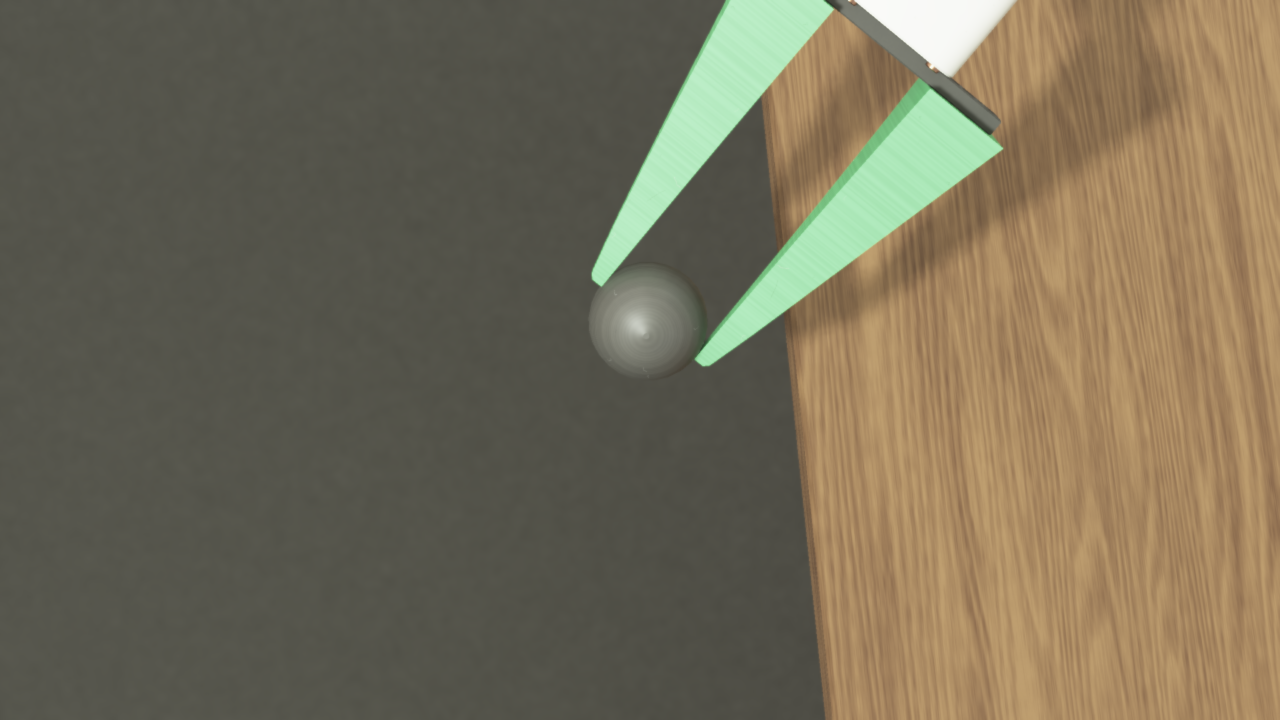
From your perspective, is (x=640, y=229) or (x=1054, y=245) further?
(x=1054, y=245)

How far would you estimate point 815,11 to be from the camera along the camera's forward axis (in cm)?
65.5

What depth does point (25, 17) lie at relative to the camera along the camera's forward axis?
152.0 cm

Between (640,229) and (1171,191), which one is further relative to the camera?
(1171,191)

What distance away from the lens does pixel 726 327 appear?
0.69m

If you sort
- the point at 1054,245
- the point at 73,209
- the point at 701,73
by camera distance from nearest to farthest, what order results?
the point at 701,73 → the point at 1054,245 → the point at 73,209

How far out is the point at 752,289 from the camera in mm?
692

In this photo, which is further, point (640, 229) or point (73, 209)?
point (73, 209)

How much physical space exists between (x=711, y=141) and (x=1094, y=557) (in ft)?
0.86

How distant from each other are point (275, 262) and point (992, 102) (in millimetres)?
743

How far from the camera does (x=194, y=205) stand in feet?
4.90

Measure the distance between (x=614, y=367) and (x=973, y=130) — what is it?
5.53 inches

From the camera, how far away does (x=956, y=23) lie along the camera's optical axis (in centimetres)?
65.7

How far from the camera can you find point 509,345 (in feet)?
4.84

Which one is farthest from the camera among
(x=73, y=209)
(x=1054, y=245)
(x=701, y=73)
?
(x=73, y=209)

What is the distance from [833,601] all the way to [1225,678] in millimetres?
156

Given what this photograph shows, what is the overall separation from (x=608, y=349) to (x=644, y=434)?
0.78 metres

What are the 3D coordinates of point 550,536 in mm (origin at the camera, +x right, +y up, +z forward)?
(-62, -122, 1448)

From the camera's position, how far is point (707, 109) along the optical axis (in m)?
0.67

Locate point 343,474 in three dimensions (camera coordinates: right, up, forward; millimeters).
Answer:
(-207, -80, 1455)

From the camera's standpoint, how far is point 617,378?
147.2 cm

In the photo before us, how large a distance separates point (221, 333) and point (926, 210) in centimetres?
74.7

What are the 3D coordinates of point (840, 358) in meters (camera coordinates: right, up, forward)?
(0.081, 0.001, 0.840)
